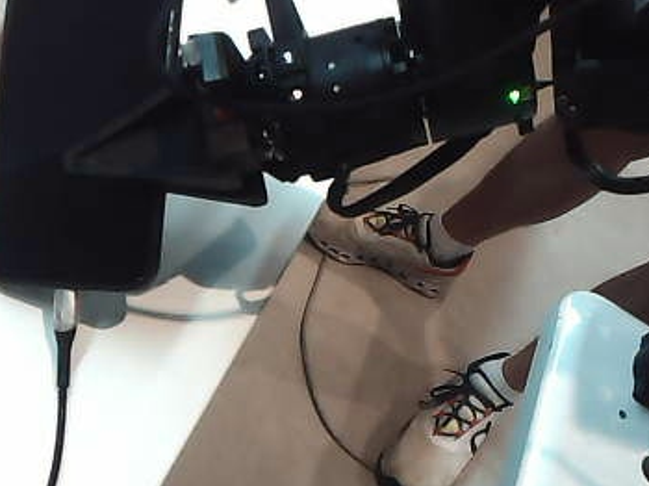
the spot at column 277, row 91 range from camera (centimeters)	32.8
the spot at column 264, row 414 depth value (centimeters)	117.1
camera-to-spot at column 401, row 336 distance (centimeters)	133.6
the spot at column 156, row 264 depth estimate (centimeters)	40.8
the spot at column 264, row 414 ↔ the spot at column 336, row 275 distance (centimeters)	27.8
